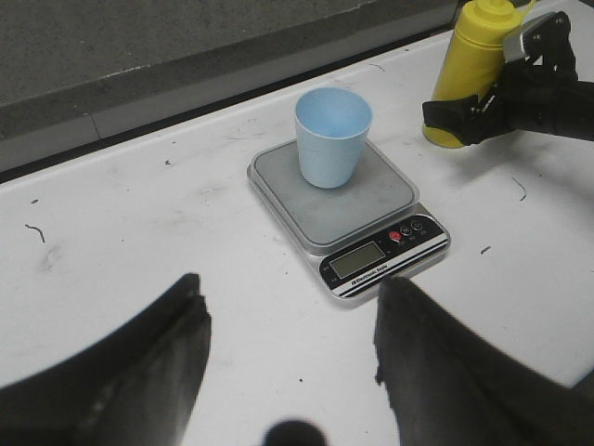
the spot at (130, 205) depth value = 0.503 m
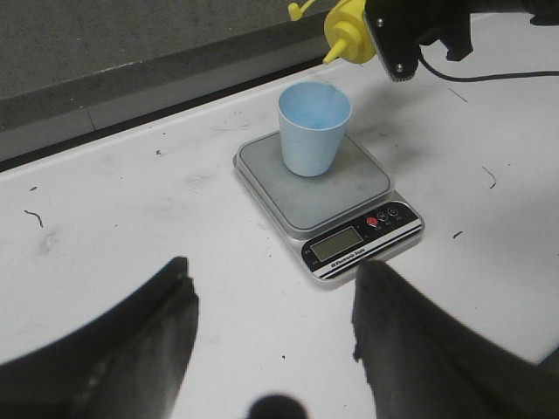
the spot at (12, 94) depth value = 0.463 m
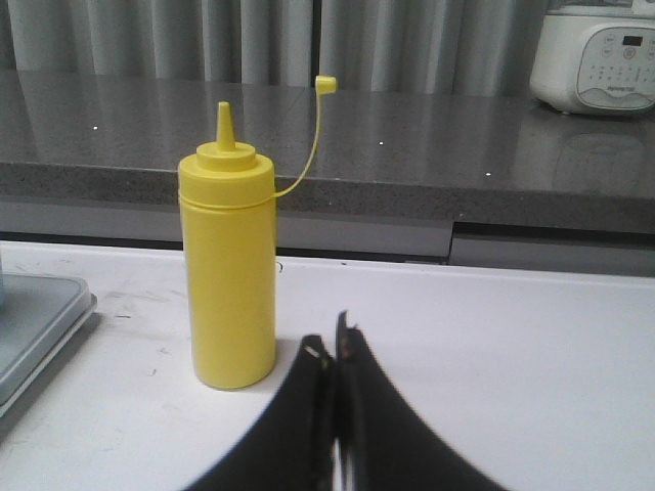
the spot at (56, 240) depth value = 0.583 m
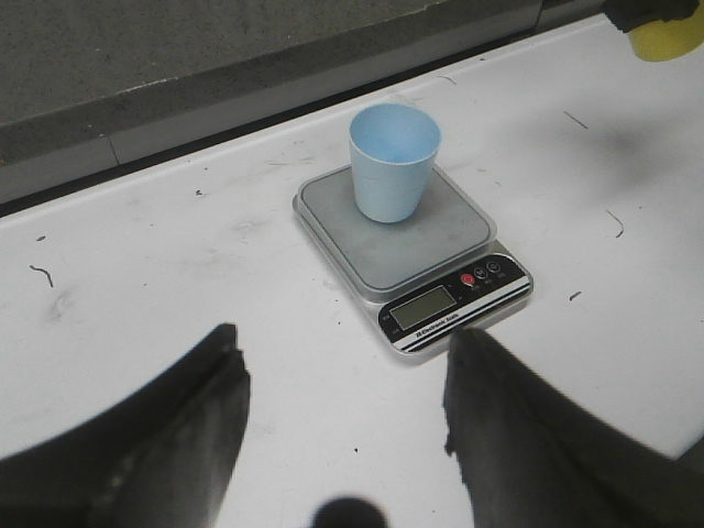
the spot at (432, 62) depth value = 0.711 m
